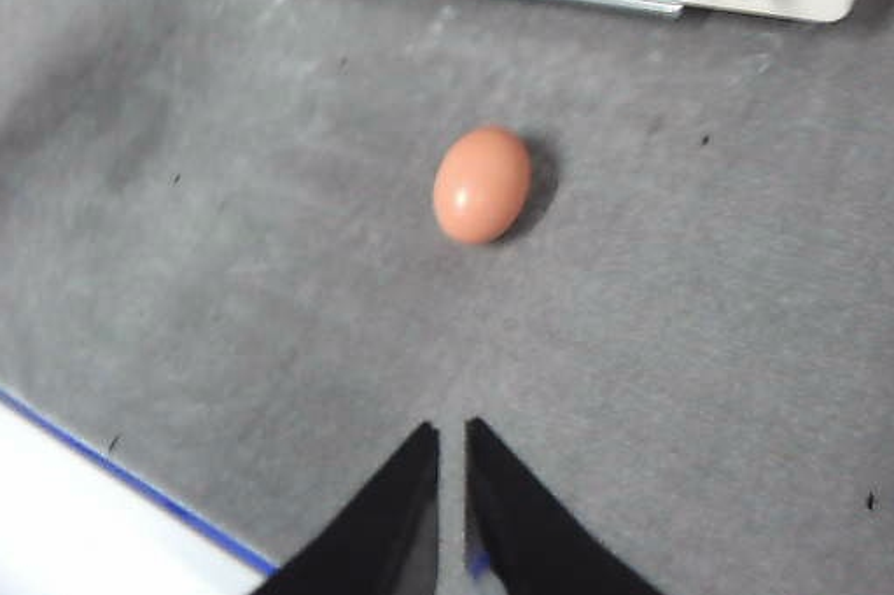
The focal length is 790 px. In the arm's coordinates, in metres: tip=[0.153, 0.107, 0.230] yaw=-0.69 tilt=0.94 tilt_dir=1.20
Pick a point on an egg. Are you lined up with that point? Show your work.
Egg: pixel (481, 179)
Spot straight below the gripper: (666, 588)
Offset right in the picture ≈ -0.054 m
Offset up in the picture ≈ 0.167 m
Picture right, in the arm's axes = (cos(yaw), sin(yaw)) = (cos(-0.69), sin(-0.69)) = (0.771, -0.637)
Picture up, in the arm's axes = (-sin(yaw), cos(yaw)) = (0.637, 0.771)
Move = offset right × picture right + offset up × picture up = -0.054 × (0.771, -0.637) + 0.167 × (0.637, 0.771) = (0.065, 0.163) m
Goal = tip + move = (0.153, 0.107) + (0.065, 0.163) = (0.218, 0.270) m
Length of the move = √(0.065² + 0.163²) = 0.175 m
Lined up (within 0.02 m)? 0.175 ≥ 0.02, so no
